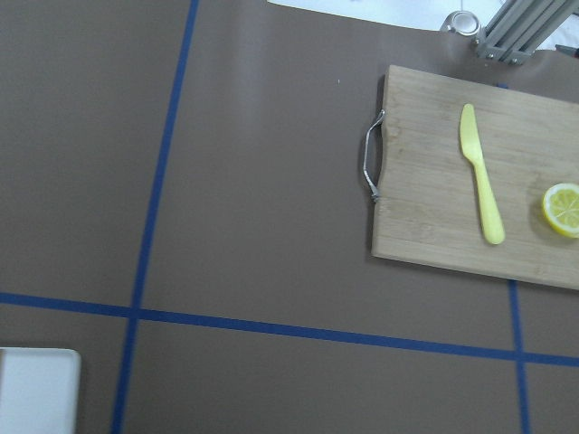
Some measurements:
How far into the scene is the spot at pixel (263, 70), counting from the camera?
approximately 51.1cm
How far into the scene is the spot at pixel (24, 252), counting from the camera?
approximately 42.1cm
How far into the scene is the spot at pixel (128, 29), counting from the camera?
approximately 50.6cm
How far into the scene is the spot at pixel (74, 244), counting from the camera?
approximately 42.9cm
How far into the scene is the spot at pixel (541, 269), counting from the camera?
approximately 46.4cm
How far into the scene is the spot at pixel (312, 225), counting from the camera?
approximately 46.3cm
